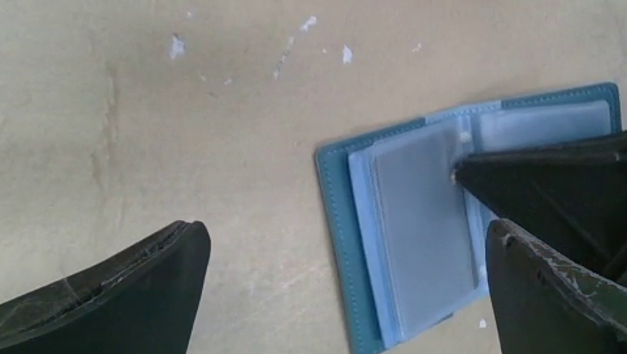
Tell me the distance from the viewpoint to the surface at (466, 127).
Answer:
Approximately 268 millimeters.
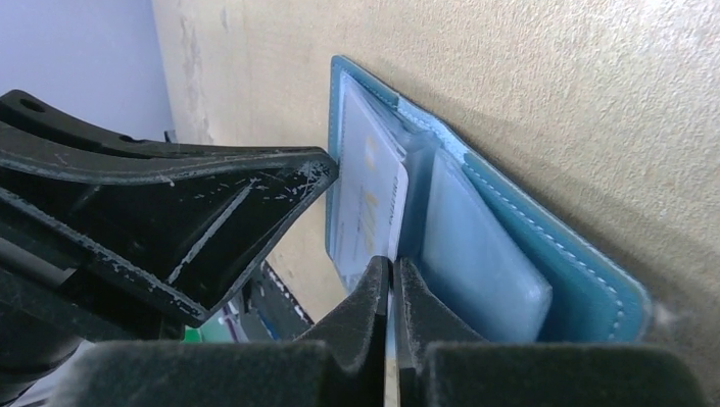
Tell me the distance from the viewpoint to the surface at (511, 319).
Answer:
Approximately 103 millimeters.
